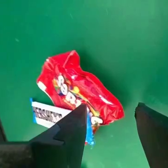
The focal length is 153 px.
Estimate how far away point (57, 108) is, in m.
0.150
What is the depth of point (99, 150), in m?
0.158
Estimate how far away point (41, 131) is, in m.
0.198
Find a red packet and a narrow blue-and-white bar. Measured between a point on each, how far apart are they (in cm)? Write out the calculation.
Red packet: pixel (80, 95), depth ≈ 12.2 cm
Narrow blue-and-white bar: pixel (47, 114), depth ≈ 16.5 cm
Difference in the image plane ≈ 4.7 cm
Depth difference = 16.5 - 12.2 = 4.3 cm
Straight-line distance = √(difference in the image plane² + depth difference²) = √(4.7² + 4.3²) = 6.4 cm
